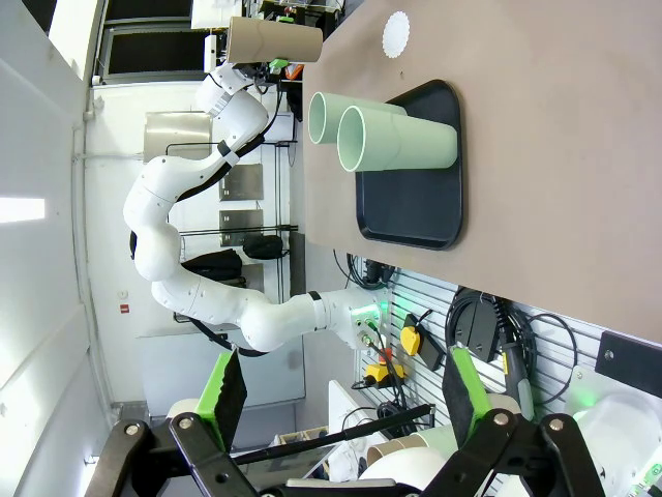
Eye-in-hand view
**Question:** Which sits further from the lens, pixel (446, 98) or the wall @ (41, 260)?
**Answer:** The wall @ (41, 260).

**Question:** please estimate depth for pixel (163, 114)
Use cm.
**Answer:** Approx. 379.9 centimeters.

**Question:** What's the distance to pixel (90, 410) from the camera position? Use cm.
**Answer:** Approx. 346.1 centimeters.

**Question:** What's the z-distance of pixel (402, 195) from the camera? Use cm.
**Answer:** Approx. 65.8 centimeters.

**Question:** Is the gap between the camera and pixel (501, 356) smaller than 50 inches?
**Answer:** Yes.

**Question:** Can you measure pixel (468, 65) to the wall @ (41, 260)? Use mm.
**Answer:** Approx. 3625 millimeters.

